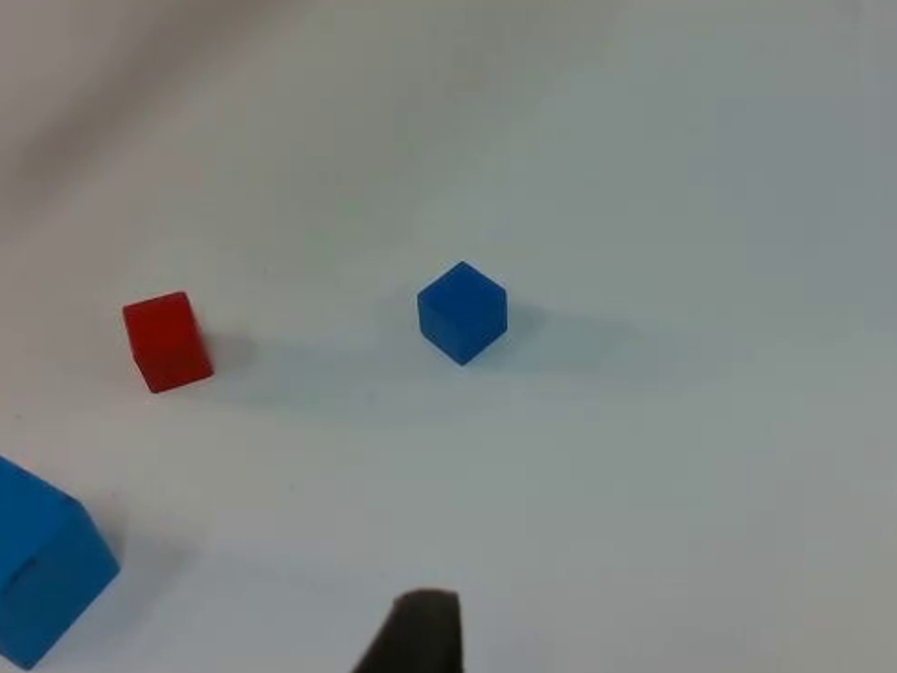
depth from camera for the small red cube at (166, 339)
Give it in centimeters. Looks like 48.2 cm.
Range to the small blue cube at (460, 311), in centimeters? Maybe 48.7 cm.
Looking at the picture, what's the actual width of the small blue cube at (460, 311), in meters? 0.041 m or so.
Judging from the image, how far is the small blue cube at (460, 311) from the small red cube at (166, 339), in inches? I get 5.0 in.
